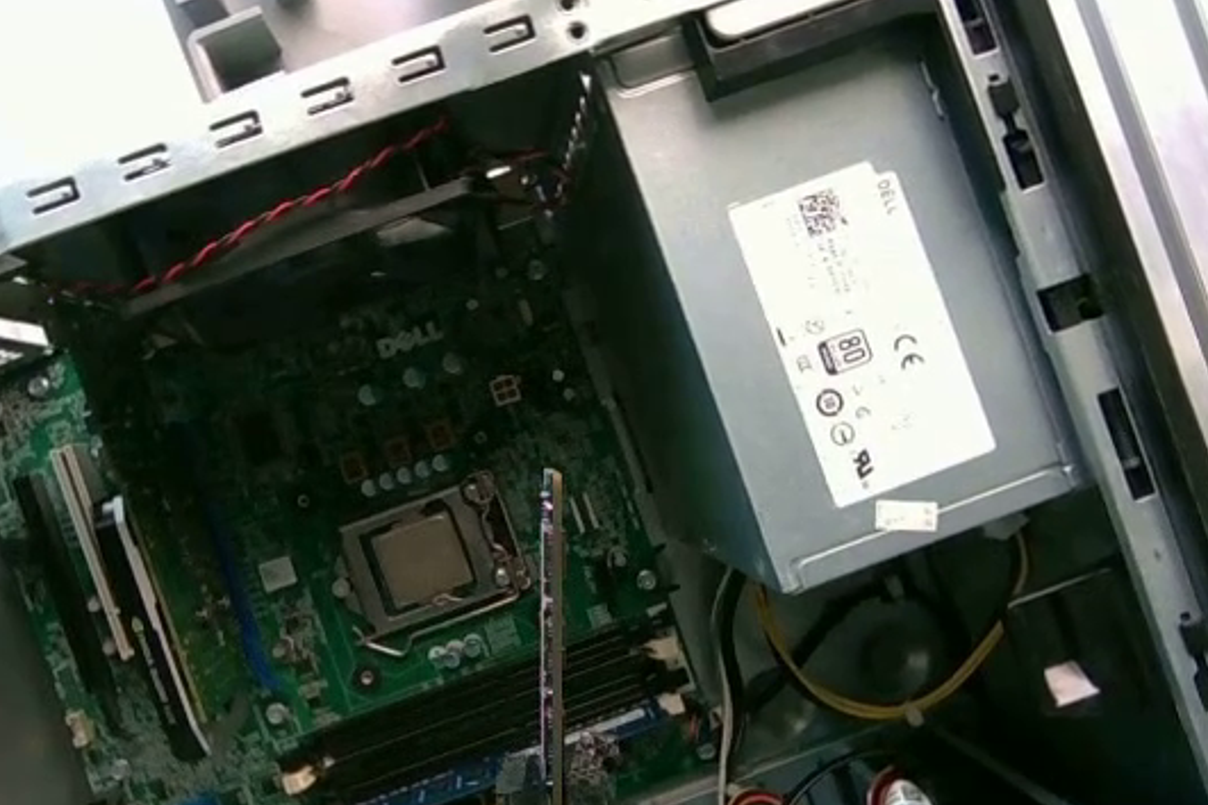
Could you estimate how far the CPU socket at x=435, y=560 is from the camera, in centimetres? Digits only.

35.4

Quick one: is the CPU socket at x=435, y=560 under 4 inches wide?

yes

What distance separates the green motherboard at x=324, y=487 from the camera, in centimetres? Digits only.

35.8

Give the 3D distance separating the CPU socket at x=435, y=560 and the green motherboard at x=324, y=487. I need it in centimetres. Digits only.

5.3

